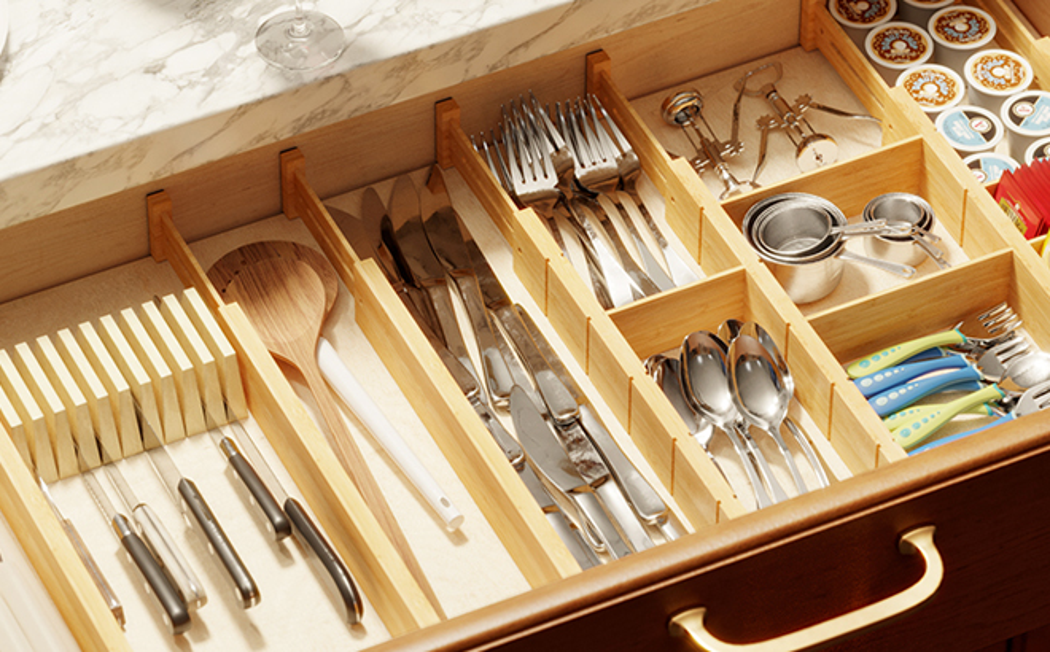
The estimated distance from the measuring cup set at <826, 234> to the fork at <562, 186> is 0.21 m.
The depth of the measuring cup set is 1.55 m.
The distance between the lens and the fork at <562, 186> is 1.62 m.
